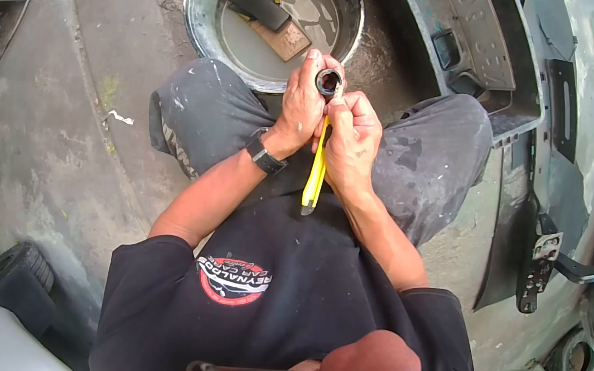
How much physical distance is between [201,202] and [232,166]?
6.6cm

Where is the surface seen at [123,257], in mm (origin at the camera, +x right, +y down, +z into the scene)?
(-219, 94, 297)

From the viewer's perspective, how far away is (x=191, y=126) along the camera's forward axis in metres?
0.346

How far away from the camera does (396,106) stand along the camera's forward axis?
0.715m

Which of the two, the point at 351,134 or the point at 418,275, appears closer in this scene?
the point at 351,134

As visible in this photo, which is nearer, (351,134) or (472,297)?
(351,134)

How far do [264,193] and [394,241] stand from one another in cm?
21.0

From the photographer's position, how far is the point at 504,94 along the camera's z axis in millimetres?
609

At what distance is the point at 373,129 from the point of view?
30.9 cm

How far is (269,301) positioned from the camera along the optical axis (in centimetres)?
25.7

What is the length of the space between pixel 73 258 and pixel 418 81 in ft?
5.414

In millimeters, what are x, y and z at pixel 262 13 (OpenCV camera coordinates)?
(-61, -353, 490)

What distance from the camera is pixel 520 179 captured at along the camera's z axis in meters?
0.743

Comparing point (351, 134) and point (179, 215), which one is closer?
point (351, 134)

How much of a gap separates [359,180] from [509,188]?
833 millimetres

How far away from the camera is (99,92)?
27.56 inches

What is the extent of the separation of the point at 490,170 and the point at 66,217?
1.690 meters

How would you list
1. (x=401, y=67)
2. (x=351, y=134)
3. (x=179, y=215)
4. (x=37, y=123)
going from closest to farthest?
1. (x=351, y=134)
2. (x=179, y=215)
3. (x=401, y=67)
4. (x=37, y=123)

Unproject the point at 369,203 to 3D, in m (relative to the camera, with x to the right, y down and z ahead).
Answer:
(0.090, 0.022, 0.334)

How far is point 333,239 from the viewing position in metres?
0.357

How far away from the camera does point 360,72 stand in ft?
2.258

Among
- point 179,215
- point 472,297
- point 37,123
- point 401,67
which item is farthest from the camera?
point 472,297

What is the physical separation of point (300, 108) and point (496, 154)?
0.805 m
